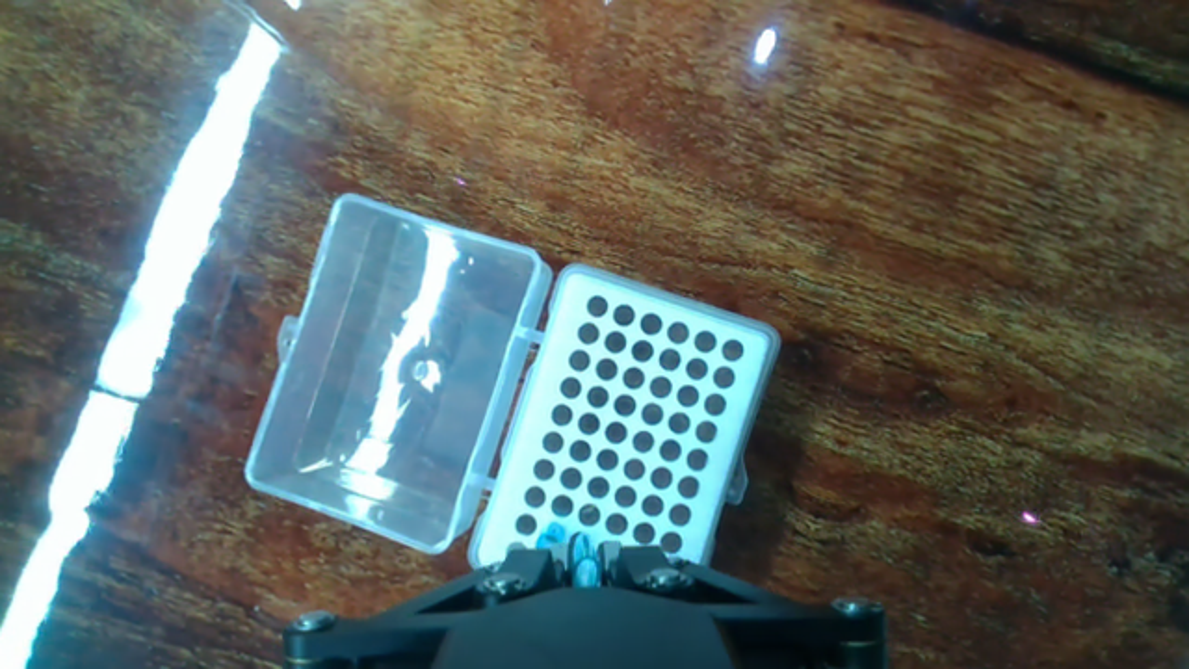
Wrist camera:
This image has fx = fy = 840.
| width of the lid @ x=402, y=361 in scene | 9.4 centimeters |
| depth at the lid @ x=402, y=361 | 36.0 centimeters |
